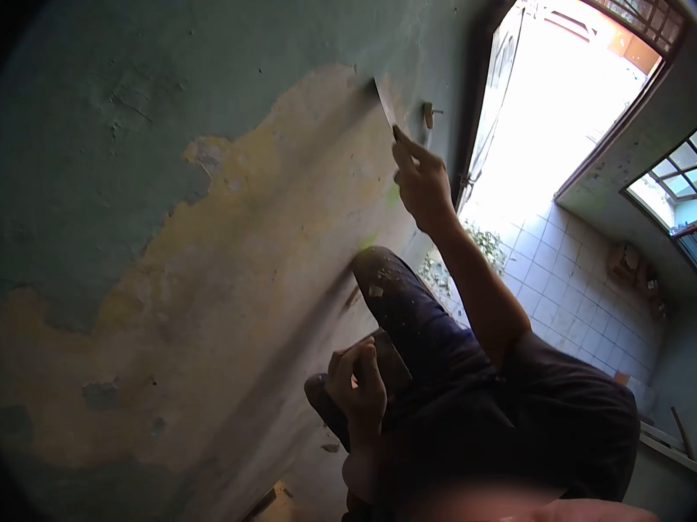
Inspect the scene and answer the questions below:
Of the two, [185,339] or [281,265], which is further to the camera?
[281,265]

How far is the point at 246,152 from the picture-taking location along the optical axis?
0.231m

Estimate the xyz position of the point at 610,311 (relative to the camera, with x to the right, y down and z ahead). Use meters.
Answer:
(2.306, 0.452, 1.481)

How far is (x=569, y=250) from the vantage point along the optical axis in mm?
1775

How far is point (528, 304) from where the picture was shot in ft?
6.063

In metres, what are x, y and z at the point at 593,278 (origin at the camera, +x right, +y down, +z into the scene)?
(2.197, 0.162, 1.652)

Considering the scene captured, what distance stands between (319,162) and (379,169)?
0.208 meters

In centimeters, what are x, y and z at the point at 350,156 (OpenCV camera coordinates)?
(0.2, -16.6, 40.3)

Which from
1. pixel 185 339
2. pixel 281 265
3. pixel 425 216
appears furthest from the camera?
pixel 281 265

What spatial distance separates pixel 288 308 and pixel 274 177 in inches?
11.11

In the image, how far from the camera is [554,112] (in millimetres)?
1873

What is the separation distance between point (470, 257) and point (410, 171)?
137 millimetres

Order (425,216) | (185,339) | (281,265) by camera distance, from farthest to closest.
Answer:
(281,265) > (425,216) > (185,339)

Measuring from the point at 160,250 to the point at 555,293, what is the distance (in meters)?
2.488

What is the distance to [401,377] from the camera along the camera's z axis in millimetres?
376

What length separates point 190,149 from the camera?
0.175m

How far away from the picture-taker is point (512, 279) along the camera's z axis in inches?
75.33

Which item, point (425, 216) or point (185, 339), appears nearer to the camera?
point (185, 339)

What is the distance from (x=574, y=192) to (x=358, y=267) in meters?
2.053

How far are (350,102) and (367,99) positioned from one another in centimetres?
4.0

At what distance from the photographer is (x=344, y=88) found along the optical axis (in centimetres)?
29.4

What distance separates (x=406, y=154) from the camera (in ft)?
1.086
